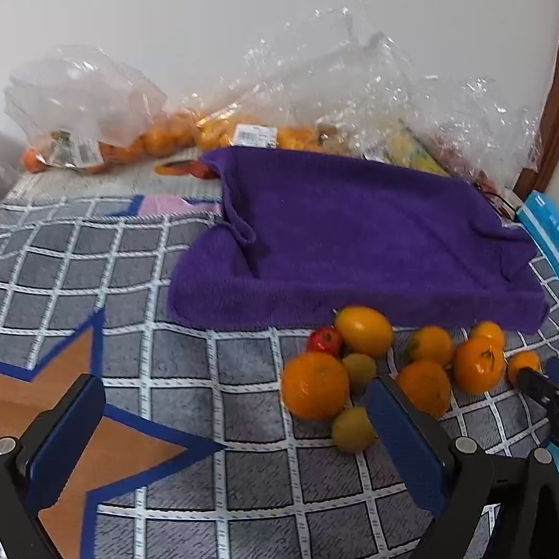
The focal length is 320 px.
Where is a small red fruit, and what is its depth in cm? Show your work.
Location: (326, 339)
Opposite edges: (309, 336), (342, 343)
Size in pixels = √((342 - 309)² + (343 - 336)²) = 34 px
Real size ≈ 2.2 cm
Distance = focal length · real size / size in pixels = 320 · 2.2 / 34 = 20.7 cm
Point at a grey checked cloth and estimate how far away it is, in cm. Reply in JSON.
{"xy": [281, 516], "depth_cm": 13.3}
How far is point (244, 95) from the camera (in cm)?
35.9
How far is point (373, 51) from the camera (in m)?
0.340
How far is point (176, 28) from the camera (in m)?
0.329
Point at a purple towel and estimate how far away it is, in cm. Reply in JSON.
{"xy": [315, 234], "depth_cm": 28.6}
